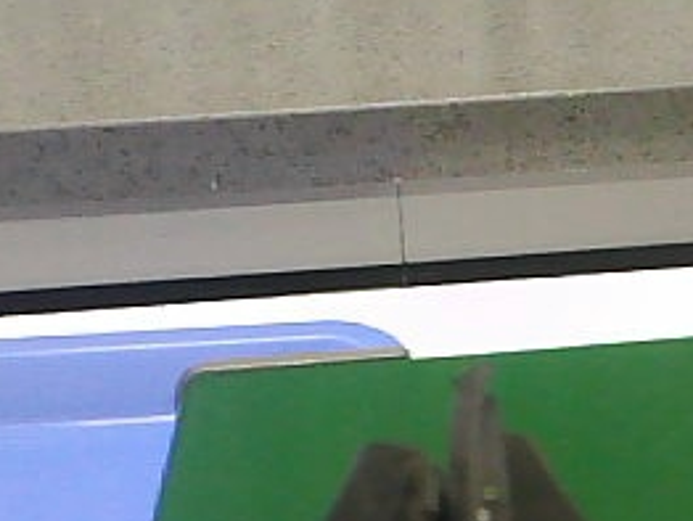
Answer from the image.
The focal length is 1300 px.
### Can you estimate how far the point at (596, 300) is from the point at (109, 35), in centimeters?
Roughly 27.5 centimeters.

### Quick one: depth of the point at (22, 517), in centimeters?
46.7 centimeters from the camera.

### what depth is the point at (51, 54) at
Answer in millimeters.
637 millimeters, roughly.

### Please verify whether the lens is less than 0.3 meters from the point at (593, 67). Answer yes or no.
No.

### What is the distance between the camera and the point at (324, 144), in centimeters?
I'd estimate 56.3 centimeters.

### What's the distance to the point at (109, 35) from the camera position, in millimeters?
That's 655 millimeters.

